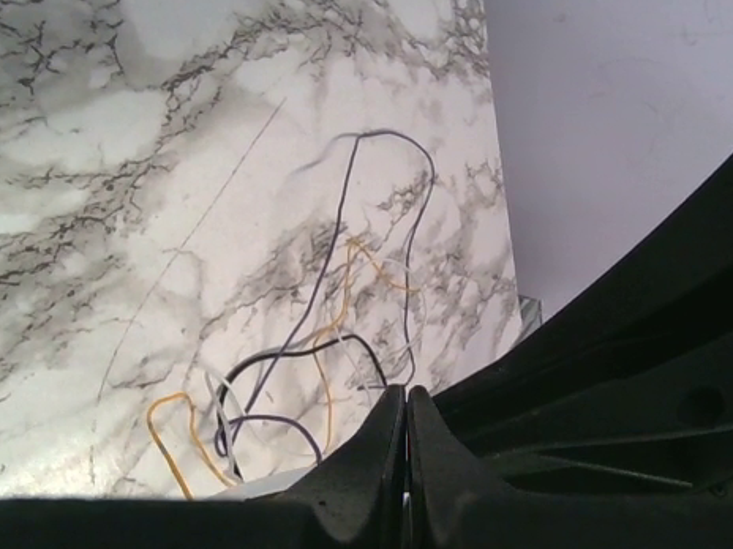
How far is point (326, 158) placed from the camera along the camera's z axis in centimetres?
37.9

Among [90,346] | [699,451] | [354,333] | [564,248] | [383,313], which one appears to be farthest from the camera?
[564,248]

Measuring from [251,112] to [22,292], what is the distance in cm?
14.8

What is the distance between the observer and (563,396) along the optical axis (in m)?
0.140

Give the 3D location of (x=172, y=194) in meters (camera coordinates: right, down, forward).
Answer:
(-0.084, -0.034, 0.280)

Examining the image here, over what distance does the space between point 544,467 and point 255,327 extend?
193 millimetres

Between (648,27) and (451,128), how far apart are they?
24.9 cm

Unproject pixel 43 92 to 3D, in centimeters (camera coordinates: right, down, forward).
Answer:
(-11.4, -6.4, 23.2)

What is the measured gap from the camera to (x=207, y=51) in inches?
11.79

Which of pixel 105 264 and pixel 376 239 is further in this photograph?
pixel 376 239

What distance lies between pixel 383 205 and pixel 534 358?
298 millimetres

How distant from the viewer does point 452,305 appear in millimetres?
533

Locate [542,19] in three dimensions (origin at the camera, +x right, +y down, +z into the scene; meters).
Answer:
(0.184, -0.264, 0.647)

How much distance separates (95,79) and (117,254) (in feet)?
0.221

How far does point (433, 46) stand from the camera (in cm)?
50.7

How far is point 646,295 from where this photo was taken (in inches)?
5.26

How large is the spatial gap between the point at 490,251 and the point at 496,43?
235mm

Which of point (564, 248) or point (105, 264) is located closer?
point (105, 264)

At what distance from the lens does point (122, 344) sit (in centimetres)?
25.5

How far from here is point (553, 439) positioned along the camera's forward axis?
0.139 m

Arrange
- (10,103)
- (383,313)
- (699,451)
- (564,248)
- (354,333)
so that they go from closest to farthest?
(699,451), (10,103), (354,333), (383,313), (564,248)

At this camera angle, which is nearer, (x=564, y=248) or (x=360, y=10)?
(x=360, y=10)

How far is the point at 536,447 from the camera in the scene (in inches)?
5.60
